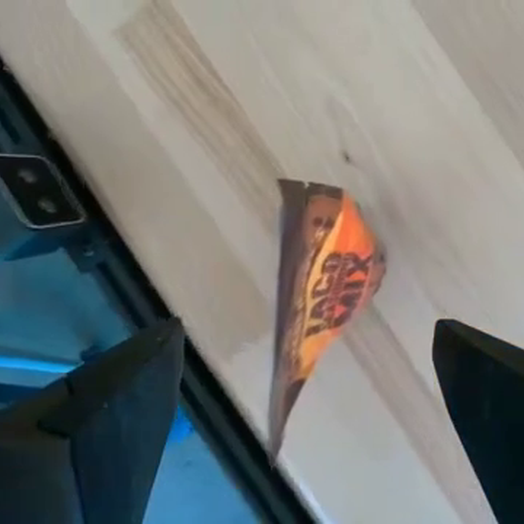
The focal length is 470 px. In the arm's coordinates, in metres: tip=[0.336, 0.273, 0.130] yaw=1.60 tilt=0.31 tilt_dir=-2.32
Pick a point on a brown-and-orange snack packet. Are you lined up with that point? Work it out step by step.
Brown-and-orange snack packet: at (322, 297)
Spot straight below the gripper: (338, 284)
Offset right in the image ~ -0.005 m
Offset up in the image ~ -0.004 m
Image right, in the arm's axes = (cos(yaw), sin(yaw)) = (cos(1.60), sin(1.60)) = (-0.029, 1.000)
Image up, in the arm's axes = (-sin(yaw), cos(yaw)) = (-1.000, -0.029)
Move = offset right * image right + offset up * image up = -0.005 * (-0.029, 1.000) + (-0.004) * (-1.000, -0.029) = (0.004, -0.005) m
Goal = tip + move = (0.336, 0.273) + (0.004, -0.005) = (0.340, 0.268) m
Distance to move = sqrt(0.004**2 + (-0.005)**2) = 0.006 m
Lined up (within 0.02 m)? 0.006 < 0.02, so yes
